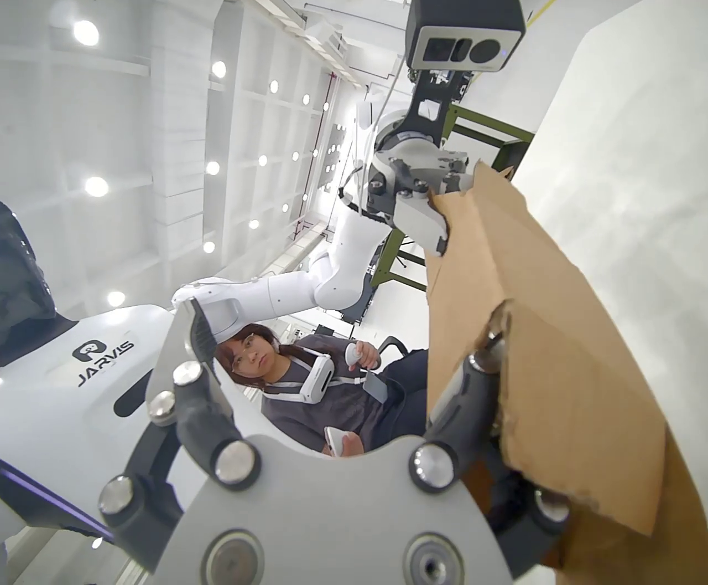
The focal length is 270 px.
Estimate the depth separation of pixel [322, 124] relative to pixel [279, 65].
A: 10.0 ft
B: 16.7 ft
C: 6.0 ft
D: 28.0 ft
C: 6.0 ft
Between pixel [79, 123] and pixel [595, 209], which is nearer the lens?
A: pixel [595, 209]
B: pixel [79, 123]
A: pixel [595, 209]
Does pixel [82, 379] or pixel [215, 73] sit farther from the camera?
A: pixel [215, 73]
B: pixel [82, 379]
A: pixel [215, 73]
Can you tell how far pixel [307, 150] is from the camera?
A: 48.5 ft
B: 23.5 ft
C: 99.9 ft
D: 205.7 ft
B: 23.5 ft
